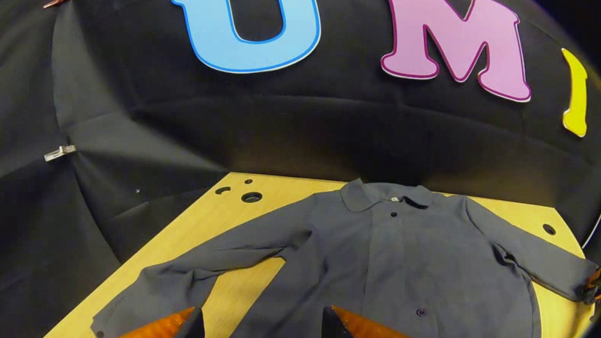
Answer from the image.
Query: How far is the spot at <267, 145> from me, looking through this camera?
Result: The camera sees the spot at <267, 145> at a depth of 64.9 cm.
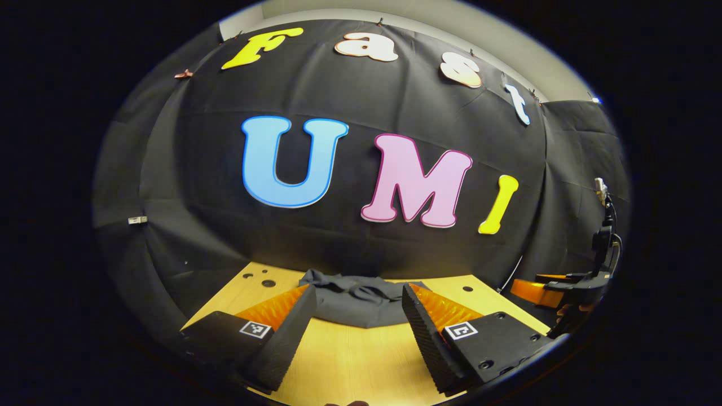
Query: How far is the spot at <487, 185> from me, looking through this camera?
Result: The camera sees the spot at <487, 185> at a depth of 53.6 cm.
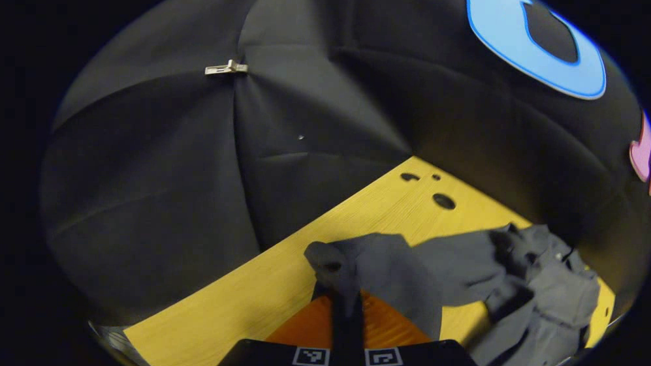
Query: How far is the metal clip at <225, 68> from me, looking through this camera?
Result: The camera sees the metal clip at <225, 68> at a depth of 39.5 cm.
